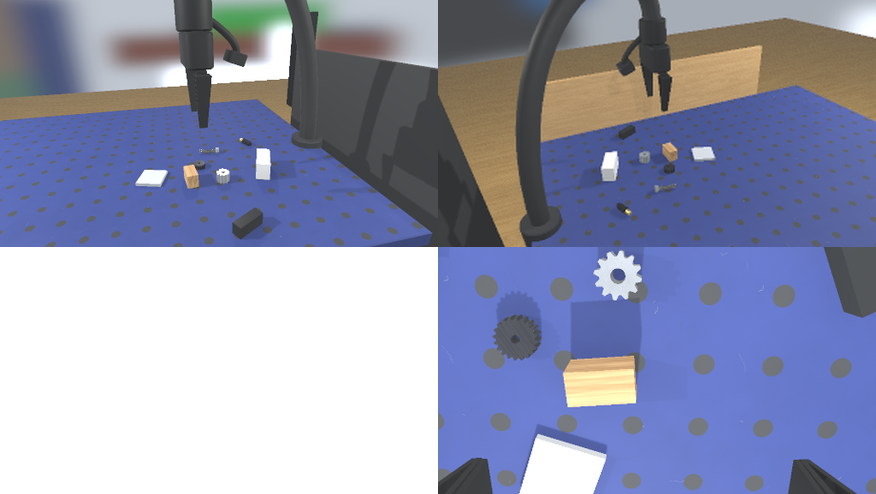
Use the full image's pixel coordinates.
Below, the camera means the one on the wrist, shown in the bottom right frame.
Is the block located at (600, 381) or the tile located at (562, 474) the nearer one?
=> the block
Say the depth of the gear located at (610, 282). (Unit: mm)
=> approximately 241 millimetres
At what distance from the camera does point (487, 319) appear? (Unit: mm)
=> approximately 267 millimetres
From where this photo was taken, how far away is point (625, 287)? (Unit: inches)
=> approximately 9.5 inches
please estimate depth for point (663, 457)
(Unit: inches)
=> approximately 12.2 inches
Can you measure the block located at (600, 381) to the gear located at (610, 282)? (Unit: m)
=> approximately 0.066 metres
